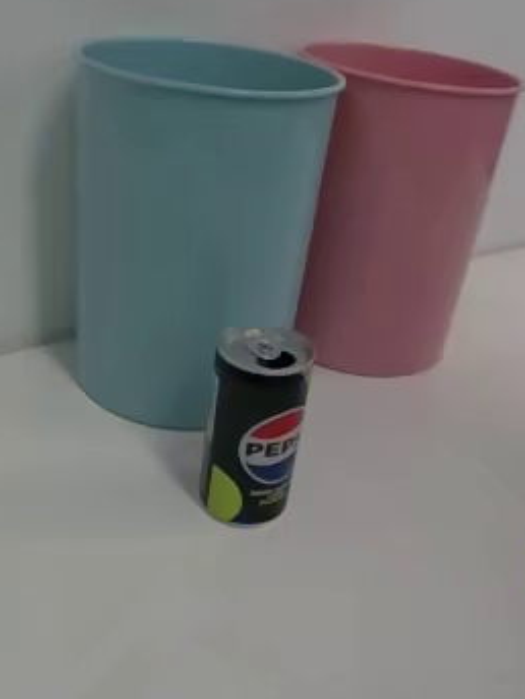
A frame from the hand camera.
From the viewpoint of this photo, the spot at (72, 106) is 20.8 in away.
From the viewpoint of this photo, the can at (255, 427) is 16.4 in away.
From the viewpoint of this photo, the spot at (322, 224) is 22.3 in away.
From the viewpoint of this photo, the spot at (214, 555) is 16.8 in away.
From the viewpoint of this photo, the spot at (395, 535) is 18.0 in away.
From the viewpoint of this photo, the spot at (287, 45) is 23.8 in away.
